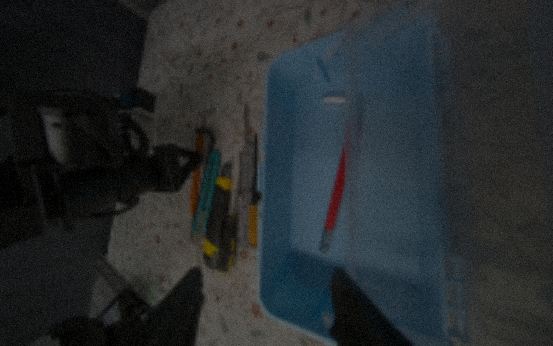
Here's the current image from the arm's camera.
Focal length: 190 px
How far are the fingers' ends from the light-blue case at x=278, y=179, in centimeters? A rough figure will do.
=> 15
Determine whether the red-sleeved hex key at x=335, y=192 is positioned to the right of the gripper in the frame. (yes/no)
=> Yes.
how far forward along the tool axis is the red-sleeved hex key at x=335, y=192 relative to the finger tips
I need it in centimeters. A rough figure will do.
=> 13
